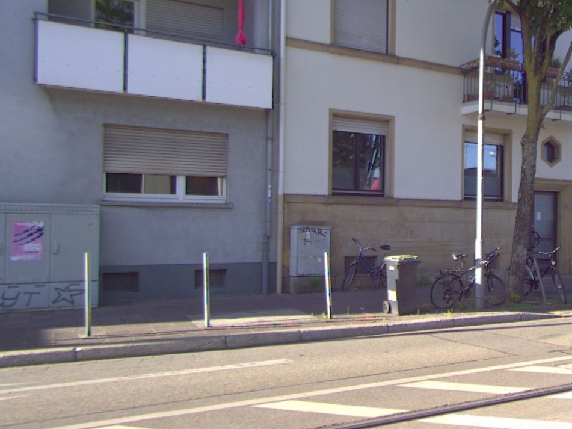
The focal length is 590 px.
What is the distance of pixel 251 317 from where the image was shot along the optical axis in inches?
352

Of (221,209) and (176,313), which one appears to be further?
(221,209)

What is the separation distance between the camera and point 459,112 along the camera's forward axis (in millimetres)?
13760

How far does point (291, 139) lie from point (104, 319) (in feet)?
16.8

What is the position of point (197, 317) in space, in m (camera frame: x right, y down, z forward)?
(-1.23, 1.43, 8.90)

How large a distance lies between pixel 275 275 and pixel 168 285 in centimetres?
201

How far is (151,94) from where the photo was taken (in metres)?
11.4

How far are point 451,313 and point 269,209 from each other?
447 cm

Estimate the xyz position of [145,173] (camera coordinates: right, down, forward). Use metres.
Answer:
(-2.49, -0.72, 11.57)

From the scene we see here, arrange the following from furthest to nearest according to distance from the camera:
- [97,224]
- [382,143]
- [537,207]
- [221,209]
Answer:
[537,207] → [382,143] → [221,209] → [97,224]

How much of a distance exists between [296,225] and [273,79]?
2.85 metres

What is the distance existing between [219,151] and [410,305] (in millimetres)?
4841

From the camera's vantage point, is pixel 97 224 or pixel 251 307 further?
pixel 97 224

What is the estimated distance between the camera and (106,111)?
11.2 m

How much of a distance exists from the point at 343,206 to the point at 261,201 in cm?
178

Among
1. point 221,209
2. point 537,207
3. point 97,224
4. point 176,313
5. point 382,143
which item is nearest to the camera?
point 176,313

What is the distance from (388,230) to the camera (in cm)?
1309

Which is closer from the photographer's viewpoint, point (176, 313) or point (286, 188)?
point (176, 313)

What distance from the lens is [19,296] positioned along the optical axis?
10270 mm

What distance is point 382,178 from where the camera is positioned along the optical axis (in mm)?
13230

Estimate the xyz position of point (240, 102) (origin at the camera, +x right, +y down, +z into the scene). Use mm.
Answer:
(-837, -2092, 11951)

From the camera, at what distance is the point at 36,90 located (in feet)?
35.6

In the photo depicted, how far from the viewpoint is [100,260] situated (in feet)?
36.6
